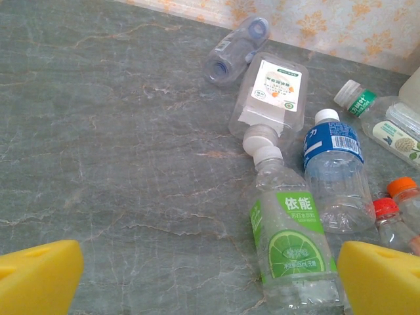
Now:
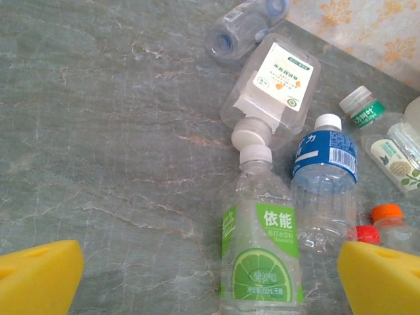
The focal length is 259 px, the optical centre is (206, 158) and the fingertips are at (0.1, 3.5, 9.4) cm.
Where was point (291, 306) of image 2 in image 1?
[326, 275]
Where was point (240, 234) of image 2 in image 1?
[267, 222]
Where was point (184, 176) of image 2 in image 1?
[209, 186]
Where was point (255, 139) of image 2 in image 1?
[263, 142]
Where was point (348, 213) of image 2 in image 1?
[361, 188]
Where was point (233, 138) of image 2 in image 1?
[244, 145]
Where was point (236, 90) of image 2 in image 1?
[238, 105]
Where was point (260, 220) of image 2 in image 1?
[282, 206]
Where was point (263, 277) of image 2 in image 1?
[295, 253]
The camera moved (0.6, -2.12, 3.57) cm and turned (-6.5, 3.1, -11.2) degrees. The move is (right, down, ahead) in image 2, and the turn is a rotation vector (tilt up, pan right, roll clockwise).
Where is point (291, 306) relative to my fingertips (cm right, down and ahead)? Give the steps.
In image 1: (326, 275)
Lens distortion: small
Without the rotation = (326, 275) rotated by (6.5, -3.1, 11.2) degrees = (284, 257)
Disparity in y = 257 - 306 = -49 px
Pixels from centre = 257 - 158 = 99 px
Depth = (focal length * move down - pixels from centre * move ahead) / disparity = (259 * (-2.12) - 99 * 3.57) / (-49) = (-549.08 - 353.43) / (-49) = -902.51 / (-49) = 18.4 cm
Right of the camera = (x - centre x) * depth / focal length = (291 - 206) * 18.4 / 259 = 6.0 cm
Down from the camera = (y - centre y) * depth / focal length = (306 - 158) * 18.4 / 259 = 10.5 cm
From the fingertips = (right, down, depth) - fingertips = (6.0, 10.5, 18.4) - (0.1, 3.5, 9.4) = (5.9, 7.0, 9.0) cm
Would closing now pinch that exact spot? no
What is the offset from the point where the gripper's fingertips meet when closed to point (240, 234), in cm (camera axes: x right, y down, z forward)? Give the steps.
In image 1: (267, 222)
Lens distortion: small
Without the rotation = (267, 222) rotated by (6.5, -3.1, 11.2) degrees = (241, 200)
Disparity in y = 200 - 234 = -34 px
Pixels from centre = 200 - 158 = 42 px
Depth = (focal length * move down - pixels from centre * move ahead) / disparity = (259 * (-2.12) - 42 * 3.57) / (-34) = (-549.08 - 149.94) / (-34) = -699.02 / (-34) = 20.6 cm
Right of the camera = (x - centre x) * depth / focal length = (240 - 206) * 20.6 / 259 = 2.7 cm
Down from the camera = (y - centre y) * depth / focal length = (234 - 158) * 20.6 / 259 = 6.0 cm
From the fingertips = (right, down, depth) - fingertips = (2.7, 6.0, 20.6) - (0.1, 3.5, 9.4) = (2.6, 2.5, 11.2) cm
Would closing now pinch that exact spot? no
